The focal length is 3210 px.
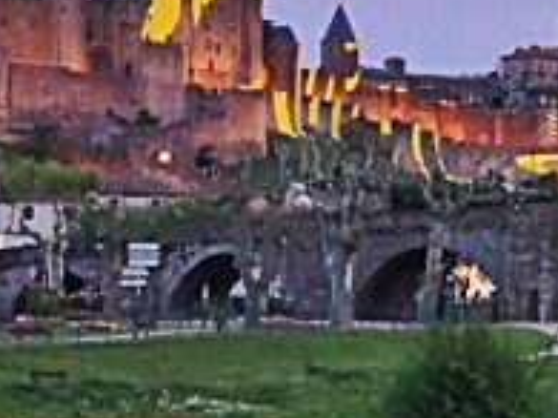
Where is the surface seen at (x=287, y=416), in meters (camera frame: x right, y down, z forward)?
(0.11, 2.66, 41.11)

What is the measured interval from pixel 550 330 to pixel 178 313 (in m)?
15.6

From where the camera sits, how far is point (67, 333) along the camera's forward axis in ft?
198

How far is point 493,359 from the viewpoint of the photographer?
3224 cm

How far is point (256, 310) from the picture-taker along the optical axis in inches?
2993

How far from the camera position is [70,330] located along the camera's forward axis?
203ft

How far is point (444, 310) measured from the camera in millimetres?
71841

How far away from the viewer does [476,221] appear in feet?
239

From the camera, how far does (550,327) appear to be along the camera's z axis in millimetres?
66570

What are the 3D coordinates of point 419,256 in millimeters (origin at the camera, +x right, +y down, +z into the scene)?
(3288, 1114, 75779)

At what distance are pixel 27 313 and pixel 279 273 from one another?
7183mm

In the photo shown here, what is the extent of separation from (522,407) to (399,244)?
4542 cm

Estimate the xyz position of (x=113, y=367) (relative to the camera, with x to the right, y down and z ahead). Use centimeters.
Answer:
(-249, 238, 4797)

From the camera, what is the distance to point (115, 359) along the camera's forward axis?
162 ft

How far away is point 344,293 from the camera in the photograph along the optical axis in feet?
229

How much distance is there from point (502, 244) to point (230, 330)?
11026mm
